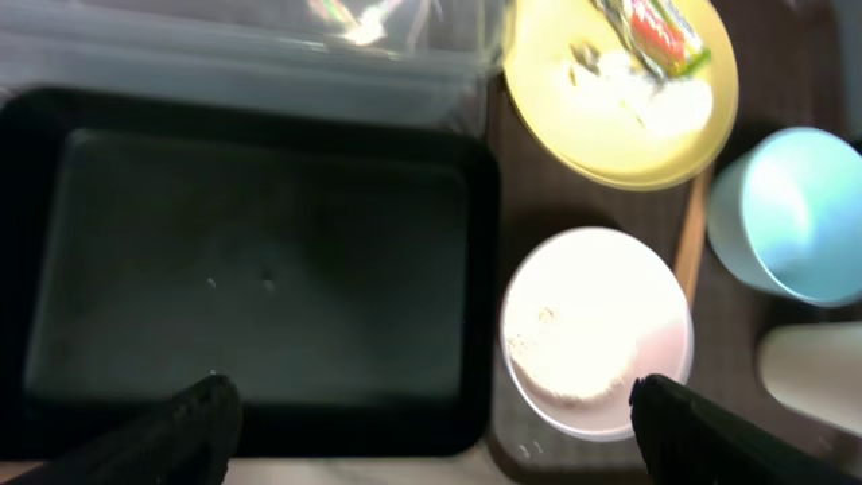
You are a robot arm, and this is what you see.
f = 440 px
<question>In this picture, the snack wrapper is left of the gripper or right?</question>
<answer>right</answer>
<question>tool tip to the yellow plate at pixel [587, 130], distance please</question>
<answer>~276 mm</answer>
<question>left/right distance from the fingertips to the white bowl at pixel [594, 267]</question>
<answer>right by 109 mm</answer>
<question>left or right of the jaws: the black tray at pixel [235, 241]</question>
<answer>left</answer>
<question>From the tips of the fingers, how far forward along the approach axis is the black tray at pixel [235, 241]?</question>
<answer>~170 mm</answer>
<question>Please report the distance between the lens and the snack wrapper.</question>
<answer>~329 mm</answer>
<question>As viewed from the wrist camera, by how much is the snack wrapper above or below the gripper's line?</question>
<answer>up by 71 mm</answer>
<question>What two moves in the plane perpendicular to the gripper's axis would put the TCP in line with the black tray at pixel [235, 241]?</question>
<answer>left by 122 mm, down by 45 mm</answer>
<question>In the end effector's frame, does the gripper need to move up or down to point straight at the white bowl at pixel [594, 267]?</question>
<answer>down</answer>
